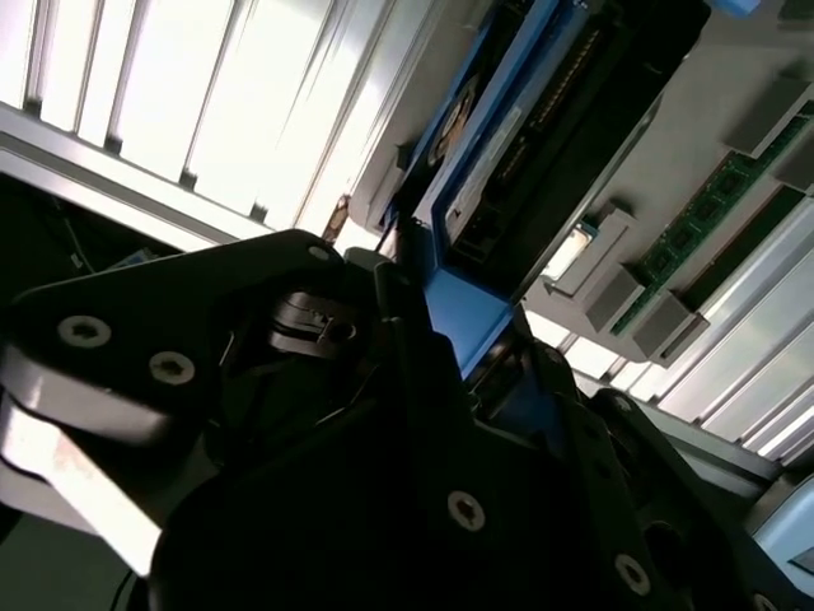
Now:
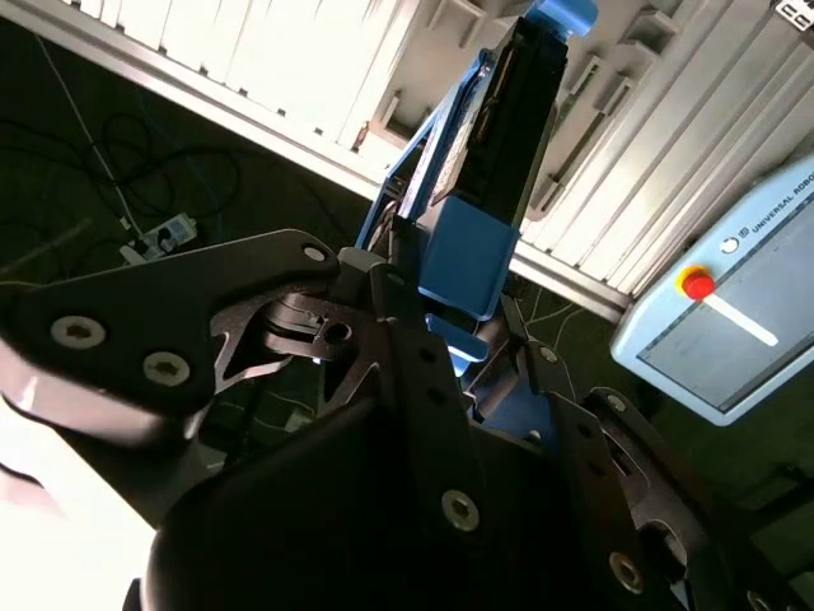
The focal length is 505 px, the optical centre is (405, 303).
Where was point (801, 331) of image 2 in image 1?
out of view
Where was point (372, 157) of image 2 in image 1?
hidden
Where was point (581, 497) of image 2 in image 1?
on the gripper
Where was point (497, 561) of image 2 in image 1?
on the gripper
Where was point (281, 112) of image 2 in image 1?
[186, 183]
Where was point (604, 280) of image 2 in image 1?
[739, 442]
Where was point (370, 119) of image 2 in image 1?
[352, 193]
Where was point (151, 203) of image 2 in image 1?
[107, 237]
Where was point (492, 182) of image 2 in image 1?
moved
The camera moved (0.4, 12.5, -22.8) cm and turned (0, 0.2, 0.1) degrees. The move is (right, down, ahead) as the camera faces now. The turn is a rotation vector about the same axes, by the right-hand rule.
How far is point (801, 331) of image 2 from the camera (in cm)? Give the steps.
Same point in image 1: out of view, so can't triangulate
Depth ≈ 57.9 cm
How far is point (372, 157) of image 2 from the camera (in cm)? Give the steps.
Same point in image 1: hidden, so can't triangulate
Depth ≈ 51.5 cm
